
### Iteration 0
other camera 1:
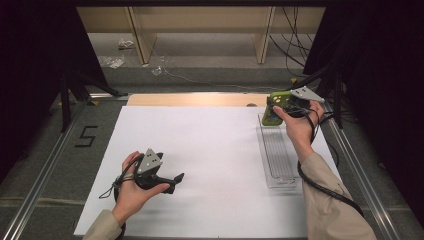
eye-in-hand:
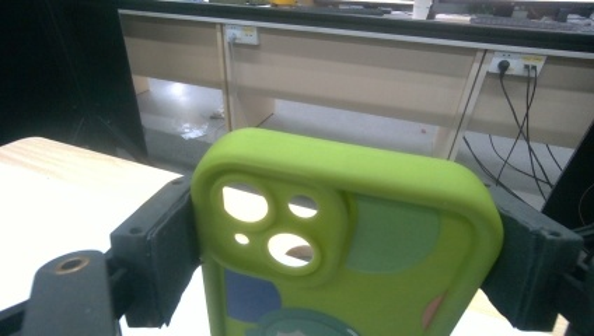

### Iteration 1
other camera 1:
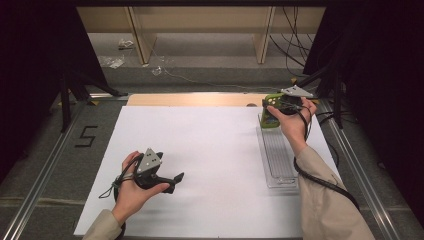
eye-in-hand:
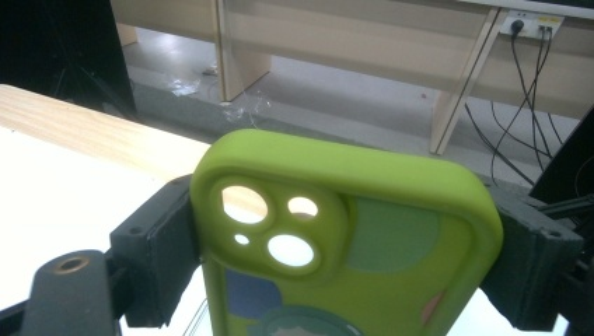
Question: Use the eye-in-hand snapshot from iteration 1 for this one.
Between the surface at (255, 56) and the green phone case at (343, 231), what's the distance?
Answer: 196 cm.

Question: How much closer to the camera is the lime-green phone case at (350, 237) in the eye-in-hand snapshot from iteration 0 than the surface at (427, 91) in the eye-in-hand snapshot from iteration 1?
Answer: 200 cm.

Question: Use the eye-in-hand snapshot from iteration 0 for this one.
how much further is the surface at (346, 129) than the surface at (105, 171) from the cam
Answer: 163 cm.

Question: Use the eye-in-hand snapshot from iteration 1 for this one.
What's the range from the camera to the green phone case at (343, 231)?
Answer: 8 cm.

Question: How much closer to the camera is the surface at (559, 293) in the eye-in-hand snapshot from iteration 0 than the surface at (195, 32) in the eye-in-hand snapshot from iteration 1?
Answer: 153 cm.

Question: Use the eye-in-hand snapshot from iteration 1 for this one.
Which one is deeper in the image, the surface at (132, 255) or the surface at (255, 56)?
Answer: The surface at (255, 56).

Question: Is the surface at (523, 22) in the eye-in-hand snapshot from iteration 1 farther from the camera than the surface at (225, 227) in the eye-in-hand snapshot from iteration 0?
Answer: Yep.

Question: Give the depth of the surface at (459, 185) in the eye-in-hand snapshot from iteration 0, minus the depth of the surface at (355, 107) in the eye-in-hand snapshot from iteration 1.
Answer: -176 cm.

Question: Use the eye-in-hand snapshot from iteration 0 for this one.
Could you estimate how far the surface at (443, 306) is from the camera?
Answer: 8 cm.

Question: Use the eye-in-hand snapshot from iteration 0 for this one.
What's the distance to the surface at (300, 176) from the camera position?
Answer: 7 cm.

